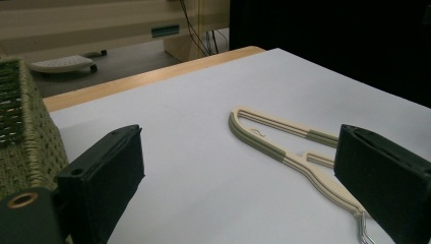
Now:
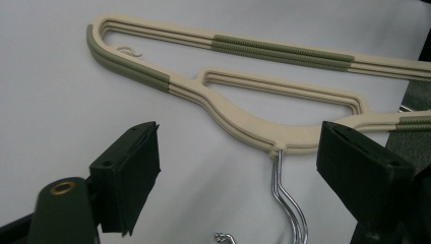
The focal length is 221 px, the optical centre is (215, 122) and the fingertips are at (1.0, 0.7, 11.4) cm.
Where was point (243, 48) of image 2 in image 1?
[328, 140]
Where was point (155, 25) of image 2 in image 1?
[271, 118]
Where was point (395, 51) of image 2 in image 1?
out of view
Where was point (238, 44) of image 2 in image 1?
[325, 137]
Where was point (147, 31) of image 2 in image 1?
[266, 120]
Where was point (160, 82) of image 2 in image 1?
[278, 155]
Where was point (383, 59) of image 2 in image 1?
out of view
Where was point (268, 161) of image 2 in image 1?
[353, 219]
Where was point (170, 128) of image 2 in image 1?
[284, 188]
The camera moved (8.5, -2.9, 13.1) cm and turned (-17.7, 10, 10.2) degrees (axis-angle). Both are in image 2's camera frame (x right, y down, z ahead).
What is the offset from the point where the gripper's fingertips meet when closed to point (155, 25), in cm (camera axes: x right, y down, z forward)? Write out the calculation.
Same point in image 1: (271, 118)
Lens distortion: small
Without the rotation = (271, 118) rotated by (17.7, -10, -10.2) degrees = (225, 41)
Parallax in x = 225 - 155 = 70 px
Pixels from centre = 225 - 215 = 10 px
Depth = (focal length * move right - pixels from centre * move ahead) / parallax = (221 * 8.5 - 10 * 13.1) / 70 = (1878.5 - 131) / 70 = 1747.5 / 70 = 25.0 cm
Right of the camera = (x - centre x) * depth / focal length = (155 - 215) * 25.0 / 221 = -6.8 cm
Down from the camera = (y - centre y) * depth / focal length = (25 - 122) * 25.0 / 221 = -11.0 cm
Offset = (right, down, depth) - fingertips = (-6.8, -11.0, 25.0) - (1.0, 0.7, 11.4) = (-7.8, -11.7, 13.6) cm
If I closed now, would that point be between the fingertips? no
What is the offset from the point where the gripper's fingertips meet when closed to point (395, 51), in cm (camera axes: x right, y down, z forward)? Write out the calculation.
Same point in image 1: out of view, so can't triangulate
Depth by eye ~ 25.9 cm
Right of the camera ~ 21.3 cm
Down from the camera ~ -8.4 cm
Offset = (right, down, depth) - fingertips = (21.3, -8.4, 25.9) - (1.0, 0.7, 11.4) = (20.3, -9.1, 14.5) cm
If I closed now, would that point be between the fingertips? no
